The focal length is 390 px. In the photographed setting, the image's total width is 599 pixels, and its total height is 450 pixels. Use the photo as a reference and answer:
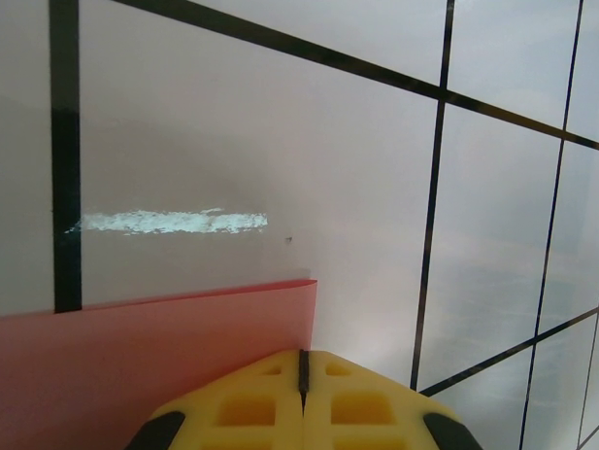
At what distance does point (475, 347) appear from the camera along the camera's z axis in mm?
152

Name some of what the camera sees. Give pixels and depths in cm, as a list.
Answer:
- paper (135, 373): 7.2 cm

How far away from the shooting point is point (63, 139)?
6.0cm

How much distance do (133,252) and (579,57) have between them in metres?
0.21

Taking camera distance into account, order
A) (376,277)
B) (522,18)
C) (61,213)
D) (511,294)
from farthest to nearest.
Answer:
(511,294)
(522,18)
(376,277)
(61,213)

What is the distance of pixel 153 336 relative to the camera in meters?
0.07

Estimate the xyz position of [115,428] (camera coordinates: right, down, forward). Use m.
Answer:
(-0.035, 0.038, 0.071)

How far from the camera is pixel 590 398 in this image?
26.4 centimetres

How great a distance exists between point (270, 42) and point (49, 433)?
0.08 meters

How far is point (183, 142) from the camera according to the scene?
0.07m

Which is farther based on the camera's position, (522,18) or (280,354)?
(522,18)

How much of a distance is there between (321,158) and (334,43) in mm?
27

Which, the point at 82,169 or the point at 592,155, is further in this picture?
the point at 592,155

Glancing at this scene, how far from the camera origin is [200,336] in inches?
3.10

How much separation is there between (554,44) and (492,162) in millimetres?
67

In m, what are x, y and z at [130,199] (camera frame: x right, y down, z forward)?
(-0.030, -0.004, 0.067)

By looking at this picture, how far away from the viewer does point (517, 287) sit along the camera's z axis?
16.9cm

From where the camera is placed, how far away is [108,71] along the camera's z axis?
0.206 ft
